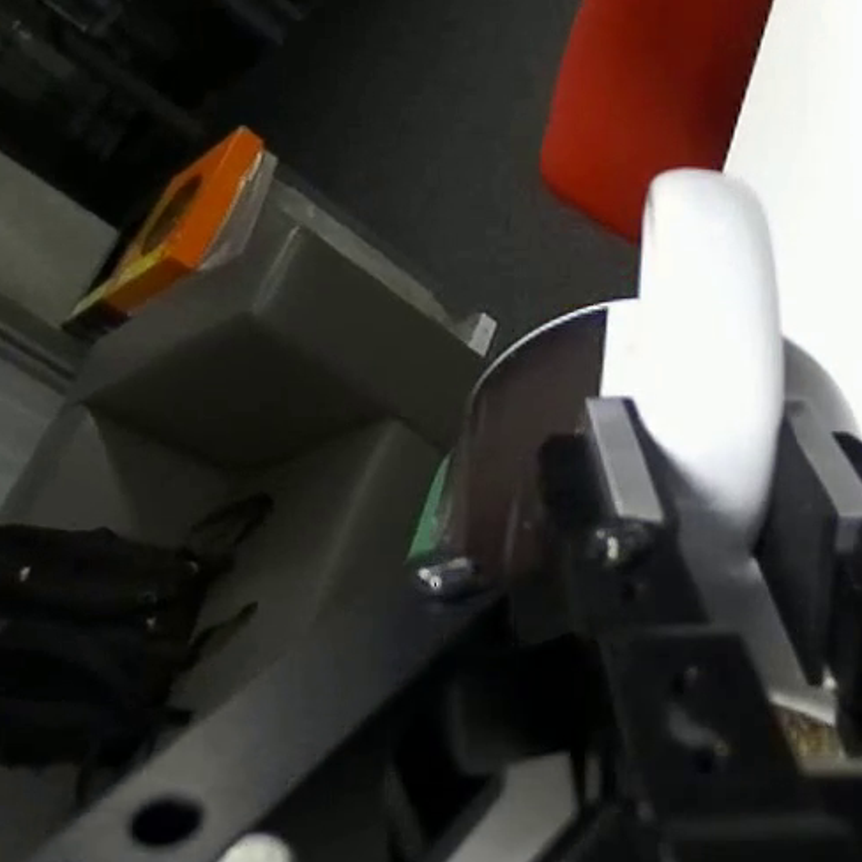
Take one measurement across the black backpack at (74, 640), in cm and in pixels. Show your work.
Real span ≈ 36.5 cm
Edges: (63, 531), (88, 771)
Span in pixels = √((88 − 63)² + (771 − 531)²) = 241 px
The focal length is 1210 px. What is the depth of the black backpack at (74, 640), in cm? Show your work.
Distance from the camera = focal length × real span ÷ span in pixels = 1210 × 36.5 ÷ 241 = 183.3 cm
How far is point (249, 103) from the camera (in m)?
5.962
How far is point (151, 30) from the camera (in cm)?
558.6
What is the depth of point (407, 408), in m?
1.730
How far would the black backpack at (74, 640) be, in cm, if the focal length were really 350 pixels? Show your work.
Distance from the camera = focal length × real span ÷ span in pixels = 350 × 36.5 ÷ 241 = 53.0 cm
